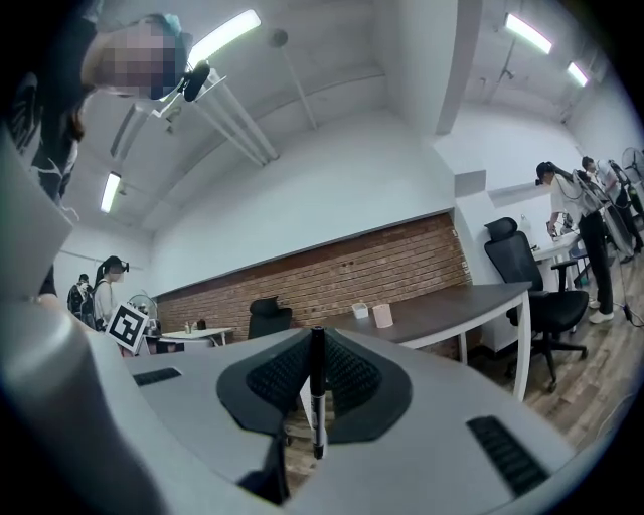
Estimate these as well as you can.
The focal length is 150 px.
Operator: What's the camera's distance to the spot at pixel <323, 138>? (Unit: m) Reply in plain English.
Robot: The spot at pixel <323, 138> has a depth from the camera of 1.70 metres.
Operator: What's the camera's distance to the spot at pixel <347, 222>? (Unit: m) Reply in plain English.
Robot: The spot at pixel <347, 222> has a depth from the camera of 1.38 metres.
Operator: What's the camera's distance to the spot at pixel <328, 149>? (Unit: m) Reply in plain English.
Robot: The spot at pixel <328, 149> has a depth from the camera of 1.64 metres.
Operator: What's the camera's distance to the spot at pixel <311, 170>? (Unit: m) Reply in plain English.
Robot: The spot at pixel <311, 170> has a depth from the camera of 1.63 metres.
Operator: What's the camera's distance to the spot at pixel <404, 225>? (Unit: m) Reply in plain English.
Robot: The spot at pixel <404, 225> has a depth from the camera of 1.35 metres.
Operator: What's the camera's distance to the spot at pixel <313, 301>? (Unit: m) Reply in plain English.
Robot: The spot at pixel <313, 301> has a depth from the camera of 1.46 metres.
